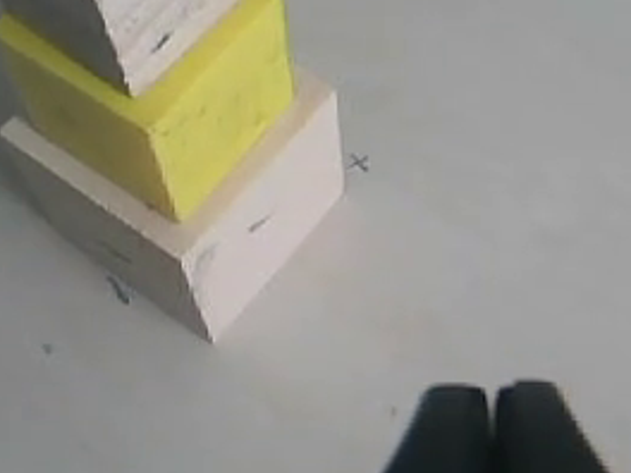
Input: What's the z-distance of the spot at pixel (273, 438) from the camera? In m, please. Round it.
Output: Approx. 0.45m
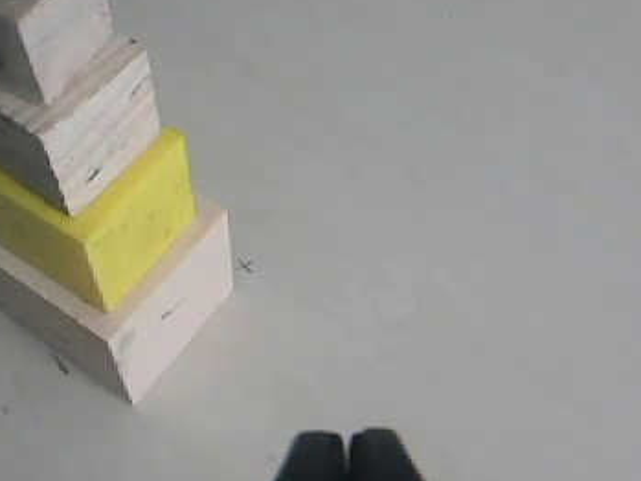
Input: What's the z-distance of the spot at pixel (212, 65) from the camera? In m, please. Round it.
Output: Approx. 0.56m
